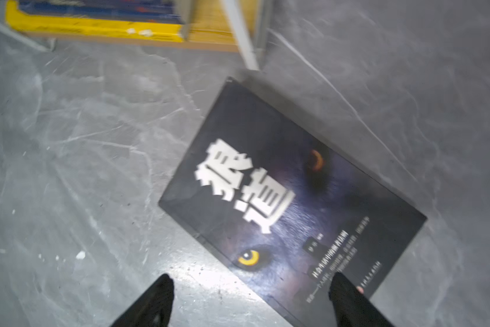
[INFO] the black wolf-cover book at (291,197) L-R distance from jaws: 4 cm to the right.
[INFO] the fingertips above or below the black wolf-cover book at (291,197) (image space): Below.
